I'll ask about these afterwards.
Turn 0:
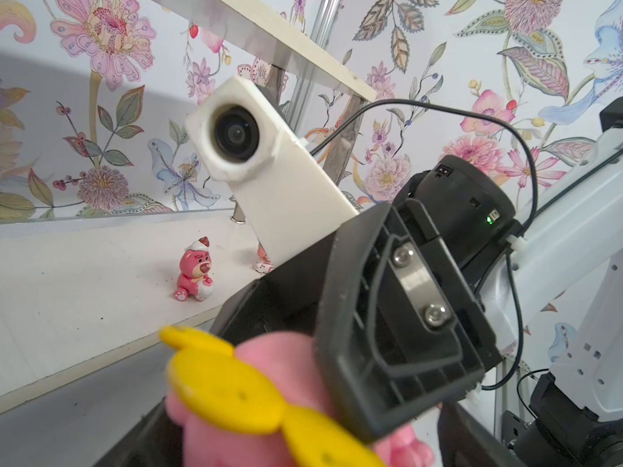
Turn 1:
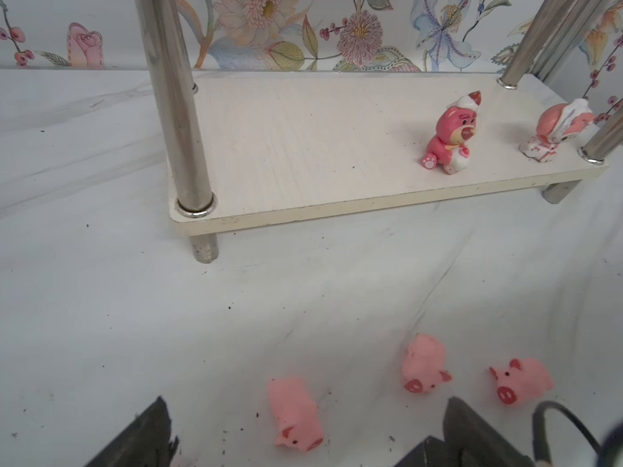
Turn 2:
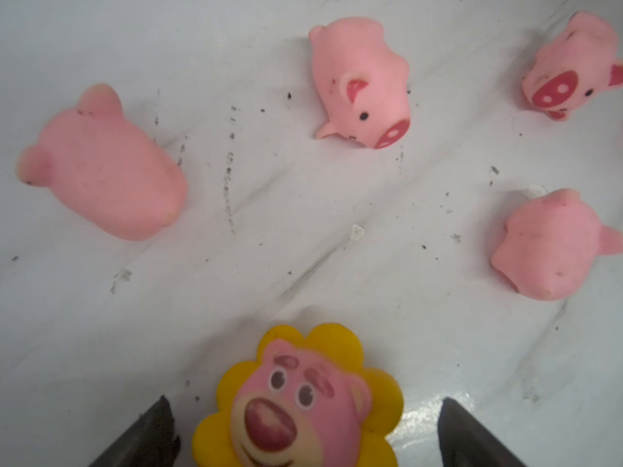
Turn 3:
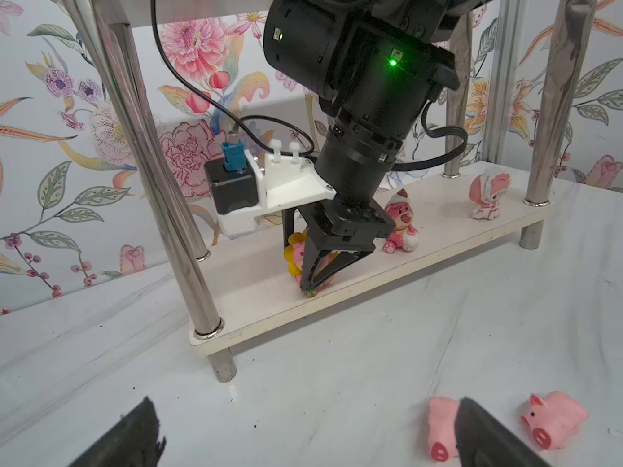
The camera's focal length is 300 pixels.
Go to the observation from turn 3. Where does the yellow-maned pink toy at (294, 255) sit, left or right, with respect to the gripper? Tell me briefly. Should be left.
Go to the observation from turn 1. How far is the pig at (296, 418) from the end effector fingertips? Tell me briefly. Looks like 4.6 in.
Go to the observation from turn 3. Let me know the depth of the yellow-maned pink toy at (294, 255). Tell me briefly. Roughly 12.4 in.
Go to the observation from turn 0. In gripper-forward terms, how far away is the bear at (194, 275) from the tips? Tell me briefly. Approx. 9.3 in.
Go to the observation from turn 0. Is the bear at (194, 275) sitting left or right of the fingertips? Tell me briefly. From what I can see, left.
